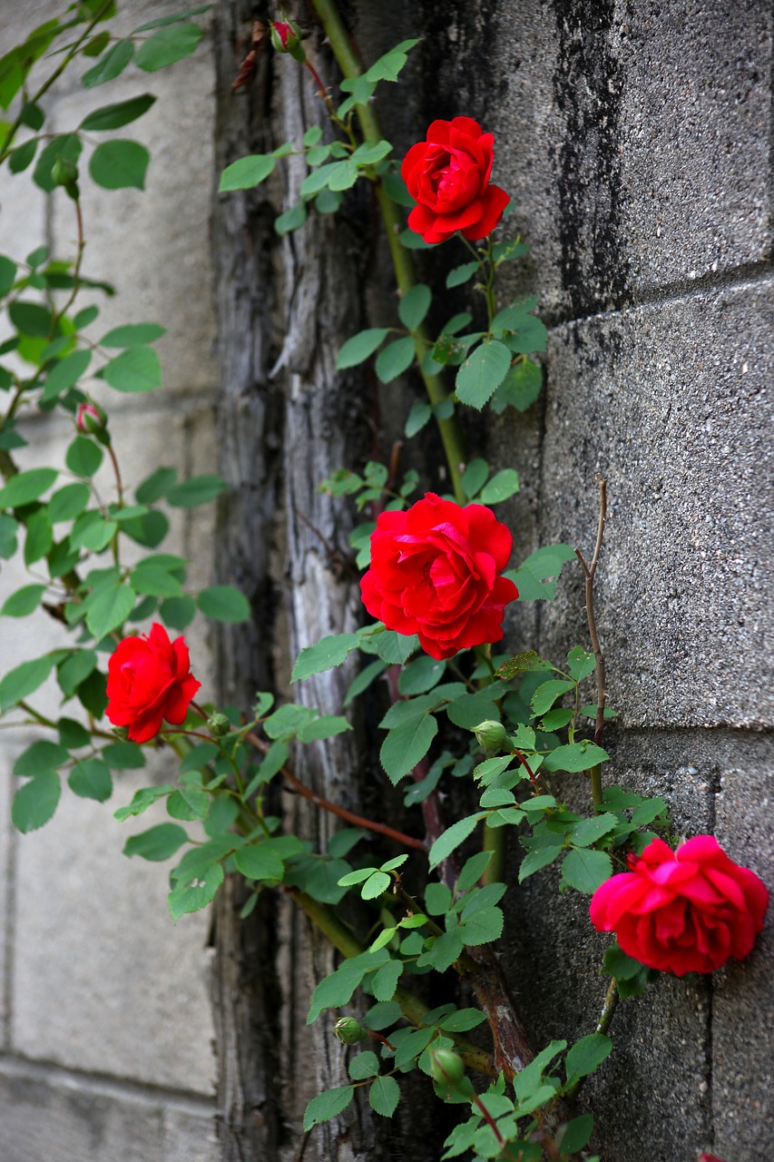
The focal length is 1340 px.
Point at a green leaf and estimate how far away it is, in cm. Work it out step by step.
Pixel: (116, 114)
Opposite edges: (81, 128), (154, 99)
Size in the image = √((154 - 81)² + (128 - 99)²) = 79 px
Physical size ≈ 4.5 cm
Depth = focal length × physical size / size in the image = 1340 × 4.5 / 79 = 76.3 cm
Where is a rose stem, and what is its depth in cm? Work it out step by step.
Pixel: (596, 645)
Opposite edges: (596, 810), (601, 480)
Size in the image = √((601 - 596)² + (810 - 480)²) = 330 px
Physical size ≈ 14.3 cm
Depth = focal length × physical size / size in the image = 1340 × 14.3 / 330 = 58.1 cm
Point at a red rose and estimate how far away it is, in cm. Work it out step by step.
Pixel: (682, 908)
Opposite edges: (589, 910), (764, 908)
Size in the image = √((764 - 589)² + (910 - 908)²) = 175 px
Physical size ≈ 6.7 cm
Depth = focal length × physical size / size in the image = 1340 × 6.7 / 175 = 51.3 cm
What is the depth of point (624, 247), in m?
0.62
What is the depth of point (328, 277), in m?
0.74
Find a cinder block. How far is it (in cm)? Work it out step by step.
Pixel: (666, 503)
Opposite edges: (659, 305), (677, 723)
Size in the image = √((677 - 659)² + (723 - 305)²) = 418 px
Physical size ≈ 18.7 cm
Depth = focal length × physical size / size in the image = 1340 × 18.7 / 418 = 59.9 cm
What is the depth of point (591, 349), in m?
0.64
